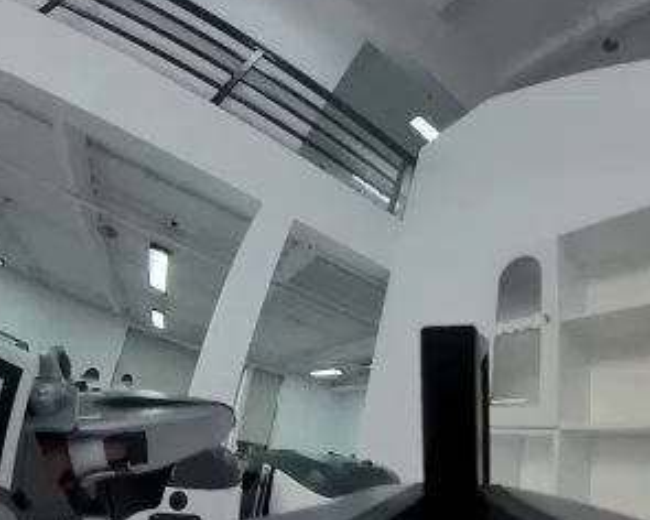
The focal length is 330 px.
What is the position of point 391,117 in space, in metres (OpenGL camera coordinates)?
(0.804, 1.978, -4.525)

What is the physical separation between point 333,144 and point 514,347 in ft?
8.082

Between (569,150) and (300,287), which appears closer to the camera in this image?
(569,150)

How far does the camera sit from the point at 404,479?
4.526ft

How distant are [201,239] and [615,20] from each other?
5.342m

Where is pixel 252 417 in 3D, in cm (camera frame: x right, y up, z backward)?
(-142.2, -270.0, -580.5)

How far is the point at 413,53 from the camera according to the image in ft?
12.338

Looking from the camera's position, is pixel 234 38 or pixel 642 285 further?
pixel 234 38

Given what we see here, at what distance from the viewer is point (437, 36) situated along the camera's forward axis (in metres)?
4.037

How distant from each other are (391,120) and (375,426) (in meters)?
4.043

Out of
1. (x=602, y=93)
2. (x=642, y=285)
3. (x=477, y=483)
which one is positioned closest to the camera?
(x=477, y=483)

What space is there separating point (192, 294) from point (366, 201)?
2772mm

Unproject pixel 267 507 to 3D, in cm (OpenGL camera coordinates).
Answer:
(-29.1, -92.2, -113.9)

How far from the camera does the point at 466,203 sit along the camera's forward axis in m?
1.960

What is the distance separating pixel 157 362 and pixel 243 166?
5401 mm

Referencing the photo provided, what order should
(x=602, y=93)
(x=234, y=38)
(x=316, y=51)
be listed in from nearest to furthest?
(x=602, y=93)
(x=234, y=38)
(x=316, y=51)

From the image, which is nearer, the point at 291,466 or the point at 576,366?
the point at 576,366

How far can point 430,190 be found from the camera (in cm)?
246.8

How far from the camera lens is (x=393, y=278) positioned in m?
2.337

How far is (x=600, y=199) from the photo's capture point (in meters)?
1.074

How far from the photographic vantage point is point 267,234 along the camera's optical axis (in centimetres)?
213.0

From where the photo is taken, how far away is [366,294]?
3078 millimetres

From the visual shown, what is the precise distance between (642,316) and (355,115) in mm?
2923
